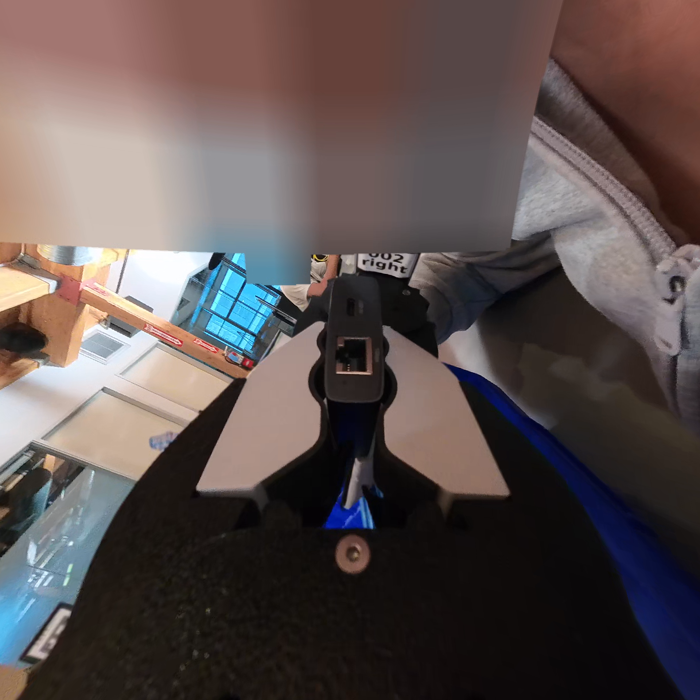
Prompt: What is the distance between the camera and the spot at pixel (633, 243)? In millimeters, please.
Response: About 108 millimeters from the camera.

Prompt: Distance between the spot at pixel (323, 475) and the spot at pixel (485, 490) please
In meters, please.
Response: Estimated: 0.039 meters.

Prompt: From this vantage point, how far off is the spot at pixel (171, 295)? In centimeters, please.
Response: About 482.2 centimeters from the camera.

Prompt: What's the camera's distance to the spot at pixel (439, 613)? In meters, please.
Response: Roughly 0.043 meters from the viewpoint.

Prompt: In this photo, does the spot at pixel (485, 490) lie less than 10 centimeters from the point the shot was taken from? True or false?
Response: True

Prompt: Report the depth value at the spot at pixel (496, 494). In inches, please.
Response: I'd say 2.5 inches.

